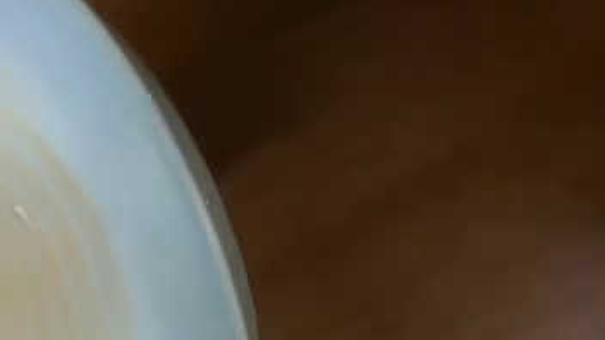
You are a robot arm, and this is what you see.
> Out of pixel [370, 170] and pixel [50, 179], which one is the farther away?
Pixel [370, 170]
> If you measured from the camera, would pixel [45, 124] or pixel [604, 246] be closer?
Pixel [45, 124]
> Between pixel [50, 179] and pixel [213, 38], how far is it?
Around 18.4cm
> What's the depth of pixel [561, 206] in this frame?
Around 26.3cm
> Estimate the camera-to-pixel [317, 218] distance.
Around 26.1cm
